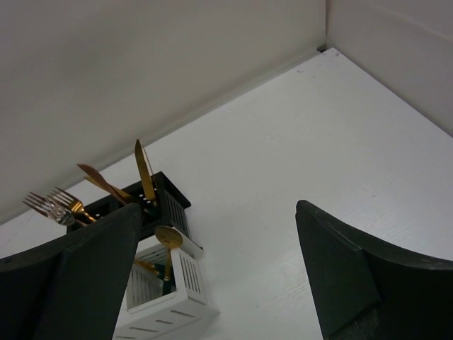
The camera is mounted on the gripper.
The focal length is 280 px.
**If you numbered the gold spoon @ (170, 239) and the silver fork @ (49, 208) from left to right, which would get number 1: the gold spoon @ (170, 239) or the silver fork @ (49, 208)?**
the silver fork

**Pulling the silver fork @ (49, 208) to centre it in the picture: is the leading edge its right or left side?**
right

**Would shifting the gripper slightly rightward, as seen by the camera, bring it nearer to the gold spoon @ (170, 239)?**
no

